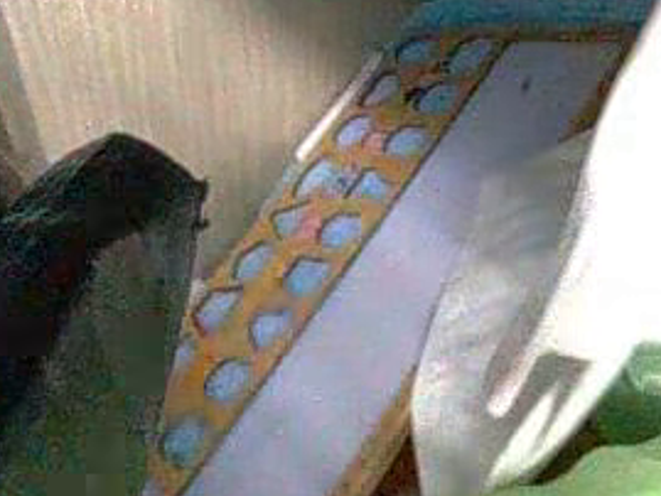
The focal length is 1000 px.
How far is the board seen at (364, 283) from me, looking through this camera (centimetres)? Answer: About 56.7 centimetres.
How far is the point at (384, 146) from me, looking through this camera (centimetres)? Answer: About 62.9 centimetres.
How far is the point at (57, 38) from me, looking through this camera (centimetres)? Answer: About 51.5 centimetres.
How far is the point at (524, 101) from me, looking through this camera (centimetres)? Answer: About 59.8 centimetres.
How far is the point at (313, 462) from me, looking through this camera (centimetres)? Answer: About 51.3 centimetres.
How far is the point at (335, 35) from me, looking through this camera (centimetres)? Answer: About 67.8 centimetres.
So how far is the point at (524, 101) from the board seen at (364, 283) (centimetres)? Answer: About 14.9 centimetres.
